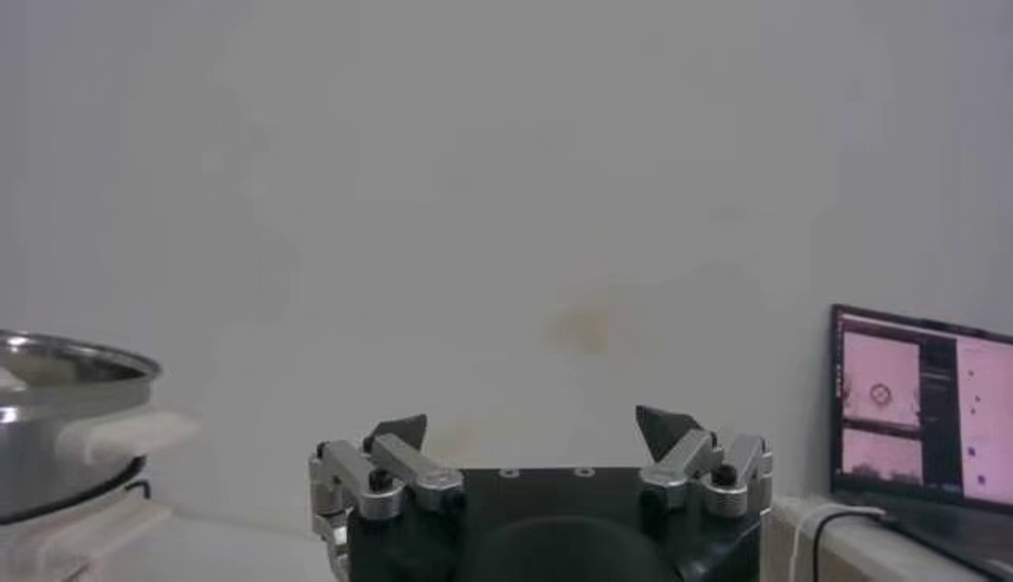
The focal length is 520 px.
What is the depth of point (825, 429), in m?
0.71
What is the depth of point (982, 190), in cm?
75.0
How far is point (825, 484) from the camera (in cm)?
67.4
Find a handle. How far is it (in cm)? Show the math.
Location: (117, 437)
Edge pixels: (55, 450), (191, 420)
Size in the image = sqrt((191 - 55)^2 + (450 - 420)^2) = 139 px
True size ≈ 8.6 cm
Depth = focal length * true size / size in the image = 520 * 8.6 / 139 = 32.2 cm
